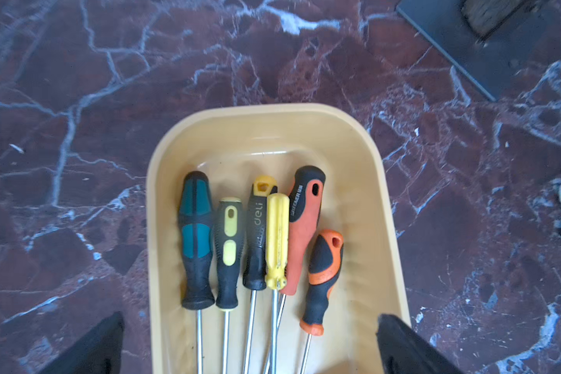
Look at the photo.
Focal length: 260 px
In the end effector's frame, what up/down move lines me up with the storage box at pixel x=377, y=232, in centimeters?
down 3
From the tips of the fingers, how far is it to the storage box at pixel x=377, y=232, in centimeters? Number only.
14
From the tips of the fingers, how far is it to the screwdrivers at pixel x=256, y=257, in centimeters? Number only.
12
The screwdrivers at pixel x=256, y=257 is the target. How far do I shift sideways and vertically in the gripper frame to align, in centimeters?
right 1, down 6
